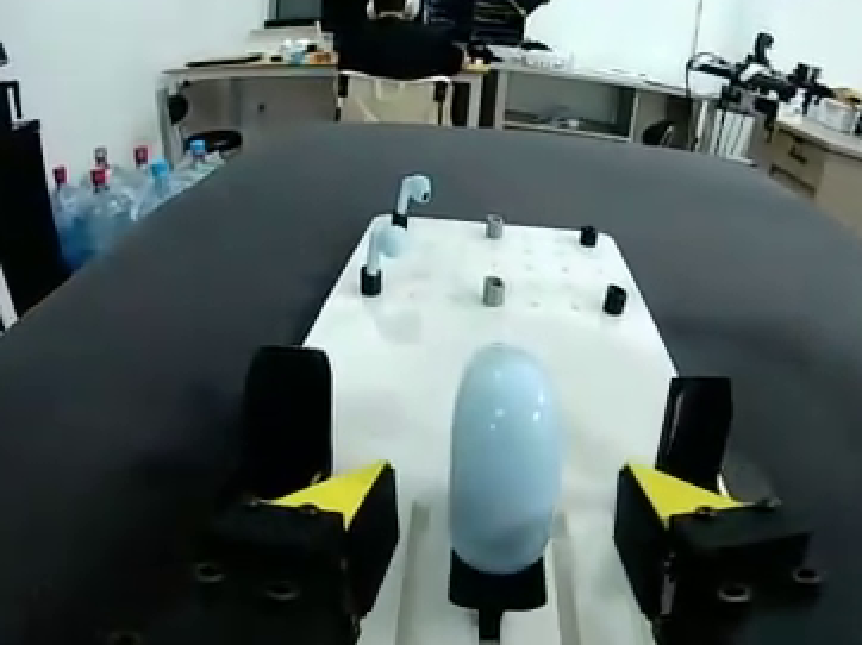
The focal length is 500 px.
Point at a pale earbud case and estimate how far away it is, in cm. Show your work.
Position in the image: (503, 436)
Edge pixels: (451, 457), (563, 462)
Size in pixels = sqrt((563 - 451)^2 + (462 - 457)^2) = 112 px
True size ≈ 2.3 cm
Depth = focal length * true size / size in pixels = 500 * 2.3 / 112 = 10.3 cm
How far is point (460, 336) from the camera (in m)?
0.217
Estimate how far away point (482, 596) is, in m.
0.090
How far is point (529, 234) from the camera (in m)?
0.325
